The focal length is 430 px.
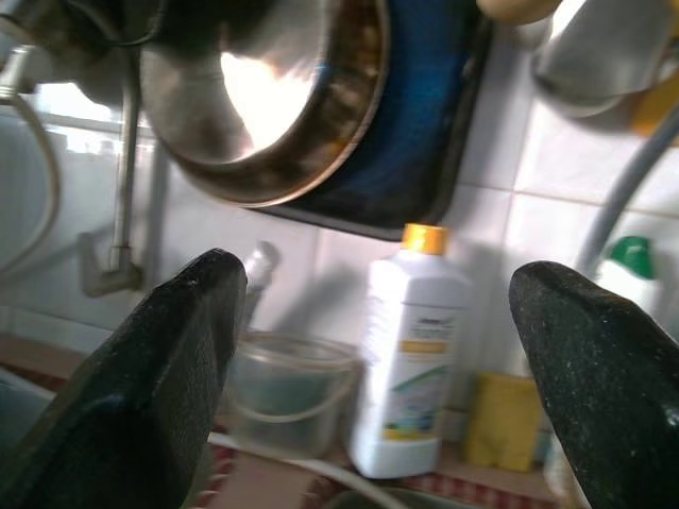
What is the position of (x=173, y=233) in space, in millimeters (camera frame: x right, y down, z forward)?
(-190, -25, 490)

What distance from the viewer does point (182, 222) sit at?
0.488 metres

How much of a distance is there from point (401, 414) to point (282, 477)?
0.371ft

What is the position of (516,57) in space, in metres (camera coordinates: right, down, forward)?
(0.171, -0.190, 0.408)

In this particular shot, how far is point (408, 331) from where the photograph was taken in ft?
1.172

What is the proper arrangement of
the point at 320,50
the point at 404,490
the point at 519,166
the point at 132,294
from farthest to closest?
the point at 132,294
the point at 519,166
the point at 404,490
the point at 320,50

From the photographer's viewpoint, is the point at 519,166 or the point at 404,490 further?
the point at 519,166

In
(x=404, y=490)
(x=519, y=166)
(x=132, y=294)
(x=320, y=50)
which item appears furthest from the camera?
(x=132, y=294)

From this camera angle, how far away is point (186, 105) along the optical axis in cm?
40.8

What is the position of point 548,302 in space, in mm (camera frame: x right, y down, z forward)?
(42, 9, 85)

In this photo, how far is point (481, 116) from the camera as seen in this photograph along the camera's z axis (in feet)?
1.382

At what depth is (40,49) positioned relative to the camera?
29.8cm

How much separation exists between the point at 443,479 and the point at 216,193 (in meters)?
0.352

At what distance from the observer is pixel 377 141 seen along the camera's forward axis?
38.9cm

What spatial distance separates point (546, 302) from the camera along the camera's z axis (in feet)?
0.281

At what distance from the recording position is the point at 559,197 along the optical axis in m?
0.416

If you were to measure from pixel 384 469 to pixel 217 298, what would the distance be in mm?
347

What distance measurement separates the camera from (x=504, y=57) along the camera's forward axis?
0.409 m

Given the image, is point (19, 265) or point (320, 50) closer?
point (320, 50)

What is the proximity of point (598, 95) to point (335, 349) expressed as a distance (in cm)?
33.2

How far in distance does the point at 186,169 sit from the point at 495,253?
1.062 ft

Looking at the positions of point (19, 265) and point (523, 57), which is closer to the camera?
point (523, 57)

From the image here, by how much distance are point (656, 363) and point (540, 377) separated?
0.099 feet
